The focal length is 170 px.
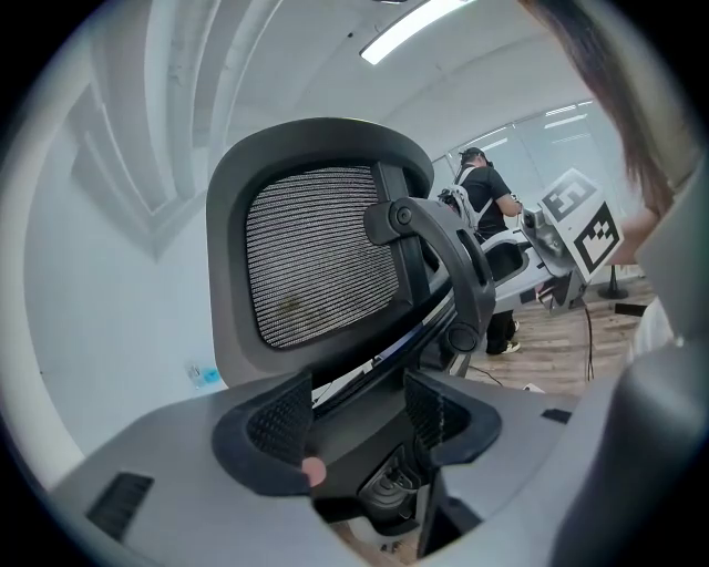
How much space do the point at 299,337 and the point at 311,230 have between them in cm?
7.2

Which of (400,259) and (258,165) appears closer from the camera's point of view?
(258,165)

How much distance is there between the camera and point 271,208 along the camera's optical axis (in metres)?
0.099

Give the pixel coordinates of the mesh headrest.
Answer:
(322,256)

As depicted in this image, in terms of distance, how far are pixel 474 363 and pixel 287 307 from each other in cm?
172.7

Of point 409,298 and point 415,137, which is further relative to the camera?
point 415,137

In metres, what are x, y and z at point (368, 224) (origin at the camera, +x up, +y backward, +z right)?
(0.045, -0.119, 0.009)

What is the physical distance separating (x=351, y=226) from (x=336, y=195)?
26 millimetres

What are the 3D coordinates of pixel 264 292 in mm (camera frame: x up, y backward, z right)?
(-5, -100, -59)

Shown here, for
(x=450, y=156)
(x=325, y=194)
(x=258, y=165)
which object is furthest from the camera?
(x=450, y=156)

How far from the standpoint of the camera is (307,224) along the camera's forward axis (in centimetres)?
10.6

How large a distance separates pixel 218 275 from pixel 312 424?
10.6 cm

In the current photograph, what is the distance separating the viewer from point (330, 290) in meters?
0.112

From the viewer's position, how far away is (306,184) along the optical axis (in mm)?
103

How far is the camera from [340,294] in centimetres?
11.4

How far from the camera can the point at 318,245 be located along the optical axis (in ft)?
0.359

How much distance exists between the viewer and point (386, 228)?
0.116 metres

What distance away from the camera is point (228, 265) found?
0.288 ft
